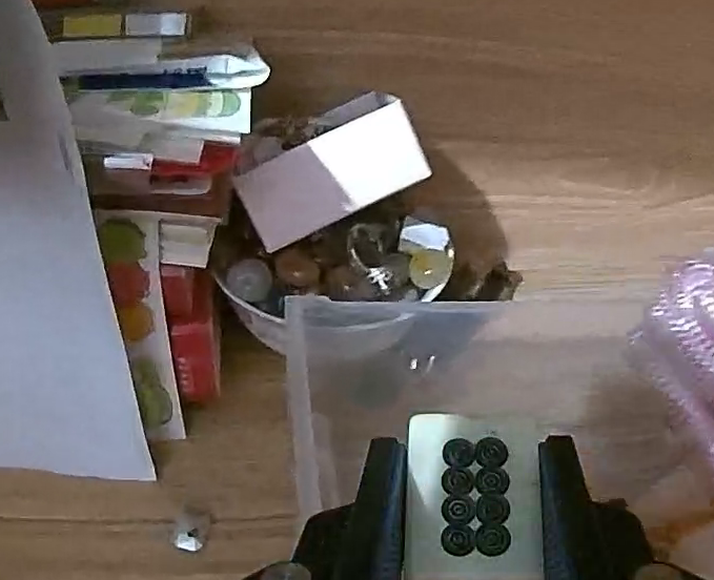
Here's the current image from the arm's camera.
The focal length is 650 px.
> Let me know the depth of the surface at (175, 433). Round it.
I'd estimate 10 inches.
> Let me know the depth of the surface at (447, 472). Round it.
I'd estimate 4 inches.
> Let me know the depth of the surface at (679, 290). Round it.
I'd estimate 6 inches.
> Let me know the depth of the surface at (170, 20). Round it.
I'd estimate 9 inches.
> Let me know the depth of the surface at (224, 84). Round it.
I'd estimate 8 inches.
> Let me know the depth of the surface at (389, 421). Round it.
I'd estimate 10 inches.
